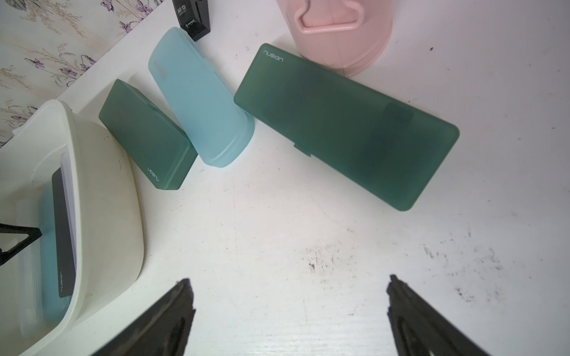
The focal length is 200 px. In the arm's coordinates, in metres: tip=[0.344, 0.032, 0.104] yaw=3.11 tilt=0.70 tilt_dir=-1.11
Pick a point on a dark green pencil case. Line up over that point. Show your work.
Dark green pencil case: pixel (345, 126)
Spot straight below the gripper: (325, 251)
Error right in the picture ≈ 0.023 m
Error up in the picture ≈ 0.101 m
Picture right, in the arm's axes = (cos(yaw), sin(yaw)) = (cos(3.11), sin(3.11)) = (-1.000, 0.032)
Picture up, in the arm's axes = (-sin(yaw), cos(yaw)) = (-0.032, -1.000)
Move = error right · picture right + error up · picture up = 0.023 · (-1.000, 0.032) + 0.101 · (-0.032, -1.000) = (-0.026, -0.100) m
Goal = tip + move = (0.344, 0.032) + (-0.026, -0.100) = (0.318, -0.068) m
Length of the move = √((-0.026)² + (-0.100)²) = 0.103 m
Lined up before moving (within 0.02 m)? 0.103 ≥ 0.02, so no
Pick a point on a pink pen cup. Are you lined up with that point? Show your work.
Pink pen cup: pixel (339, 37)
Spot straight below the gripper: (325, 251)
Error right in the picture ≈ 0.023 m
Error up in the picture ≈ 0.159 m
Picture right, in the arm's axes = (cos(yaw), sin(yaw)) = (cos(3.11), sin(3.11)) = (-1.000, 0.032)
Picture up, in the arm's axes = (-sin(yaw), cos(yaw)) = (-0.032, -1.000)
Move = error right · picture right + error up · picture up = 0.023 · (-1.000, 0.032) + 0.159 · (-0.032, -1.000) = (-0.028, -0.158) m
Goal = tip + move = (0.344, 0.032) + (-0.028, -0.158) = (0.316, -0.126) m
Length of the move = √((-0.028)² + (-0.158)²) = 0.160 m
Lined up (within 0.02 m)? 0.160 ≥ 0.02, so no
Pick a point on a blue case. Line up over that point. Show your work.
Blue case: pixel (197, 98)
Spot straight below the gripper: (325, 251)
Error right in the picture ≈ -0.153 m
Error up in the picture ≈ 0.161 m
Picture right, in the arm's axes = (cos(yaw), sin(yaw)) = (cos(3.11), sin(3.11)) = (-1.000, 0.032)
Picture up, in the arm's axes = (-sin(yaw), cos(yaw)) = (-0.032, -1.000)
Move = error right · picture right + error up · picture up = -0.153 · (-1.000, 0.032) + 0.161 · (-0.032, -1.000) = (0.148, -0.166) m
Goal = tip + move = (0.344, 0.032) + (0.148, -0.166) = (0.492, -0.134) m
Length of the move = √(0.148² + (-0.166)²) = 0.222 m
Lined up before moving (within 0.02 m)? 0.222 ≥ 0.02, so no
